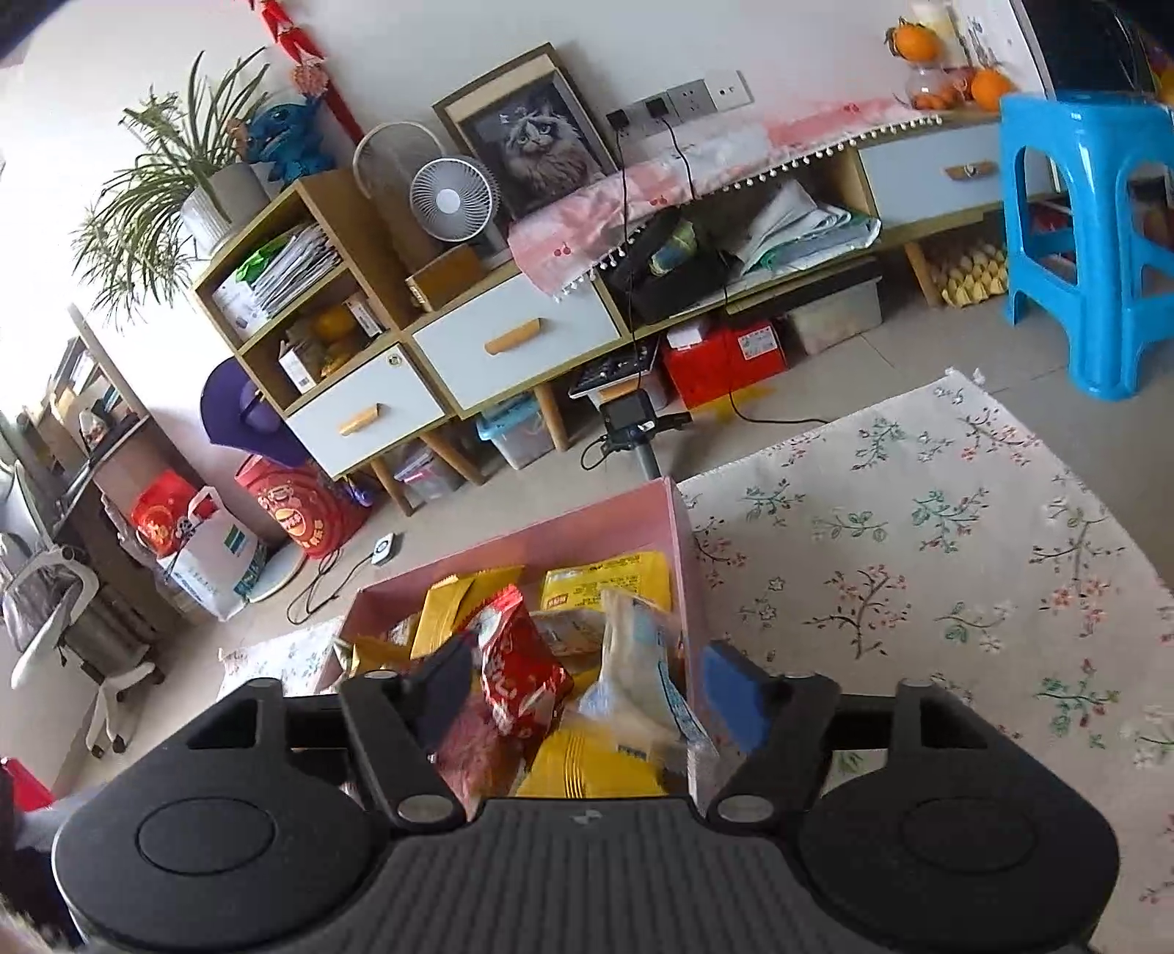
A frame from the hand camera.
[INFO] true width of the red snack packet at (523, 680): 3.3cm
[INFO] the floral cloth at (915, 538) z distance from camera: 24.9cm
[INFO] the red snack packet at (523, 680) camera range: 21.6cm
